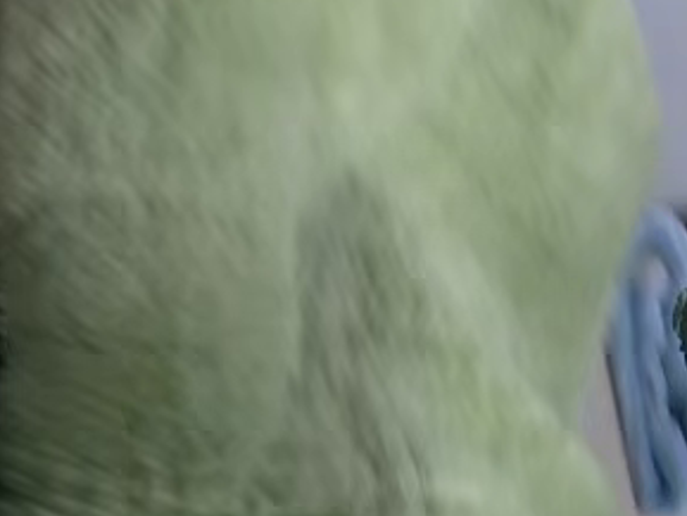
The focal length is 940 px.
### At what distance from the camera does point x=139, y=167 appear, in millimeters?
76

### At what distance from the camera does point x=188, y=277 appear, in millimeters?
77

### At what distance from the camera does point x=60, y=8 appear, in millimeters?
77

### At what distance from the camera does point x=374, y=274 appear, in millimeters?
91

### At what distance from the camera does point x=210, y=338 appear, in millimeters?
78

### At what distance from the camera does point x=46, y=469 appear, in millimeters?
74

